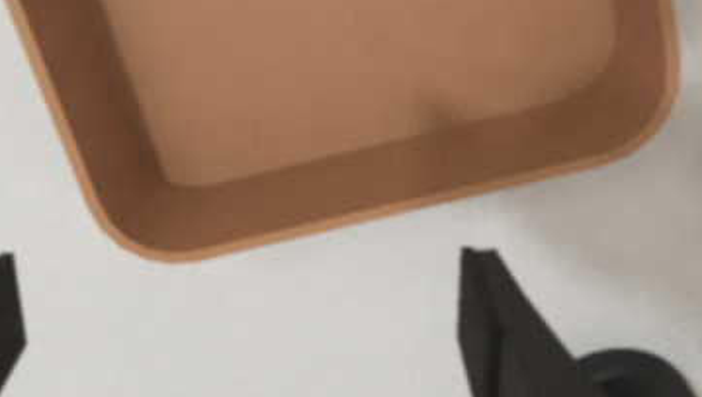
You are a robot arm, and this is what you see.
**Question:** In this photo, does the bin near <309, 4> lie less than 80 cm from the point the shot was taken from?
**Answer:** yes

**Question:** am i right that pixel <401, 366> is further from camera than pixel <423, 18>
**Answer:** yes

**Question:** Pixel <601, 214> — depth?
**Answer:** 45.8 cm

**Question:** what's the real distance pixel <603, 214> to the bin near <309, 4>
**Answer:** 18.0 cm

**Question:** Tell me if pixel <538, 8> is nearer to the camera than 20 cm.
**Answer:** no

